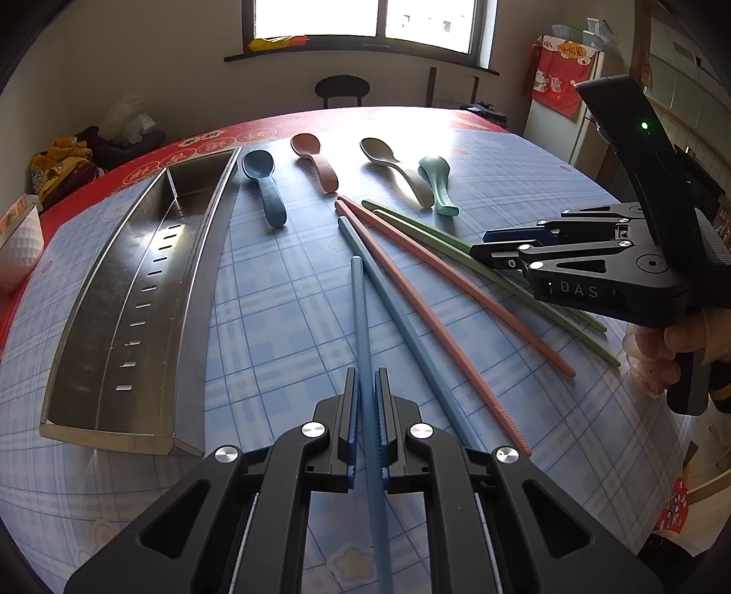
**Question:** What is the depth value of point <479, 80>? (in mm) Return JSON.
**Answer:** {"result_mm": 1214}

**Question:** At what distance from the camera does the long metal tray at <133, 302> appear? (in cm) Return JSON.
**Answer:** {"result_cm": 15.5}

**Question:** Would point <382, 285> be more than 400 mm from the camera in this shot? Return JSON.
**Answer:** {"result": false}

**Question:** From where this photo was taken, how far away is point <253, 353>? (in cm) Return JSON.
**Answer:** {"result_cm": 13.9}

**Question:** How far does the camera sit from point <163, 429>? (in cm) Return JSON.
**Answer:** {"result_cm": 7.2}

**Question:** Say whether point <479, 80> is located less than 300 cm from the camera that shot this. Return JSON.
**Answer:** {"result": true}

